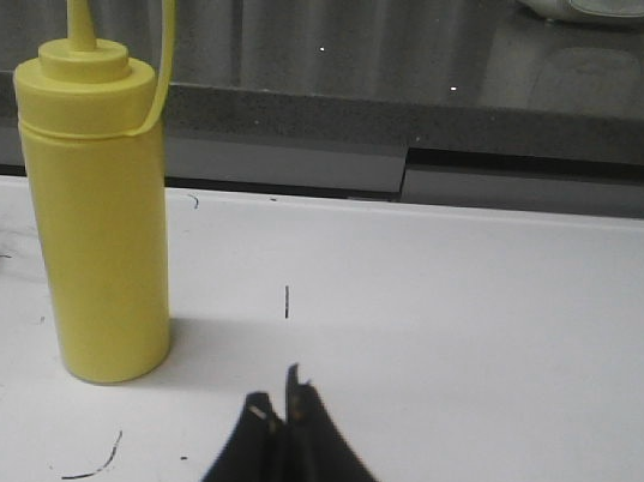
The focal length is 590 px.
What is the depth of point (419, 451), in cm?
30.3
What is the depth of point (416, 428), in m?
0.32
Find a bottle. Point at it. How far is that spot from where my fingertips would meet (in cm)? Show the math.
Where the fingertips would meet: pixel (287, 435), depth ~ 11.7 cm
Bottle: pixel (90, 101), depth ~ 23.7 cm
Forward = object depth - fingertip depth = 23.7 - 11.7 = 12.0 cm
Right of the fingertips ~ -7.6 cm
Down from the fingertips ~ -10.1 cm
Distance = sqrt(forward**2 + right**2 + down**2) = sqrt(12.0**2 + (-7.6)**2 + (-10.1)**2) = 17.4 cm
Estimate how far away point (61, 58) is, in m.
0.24
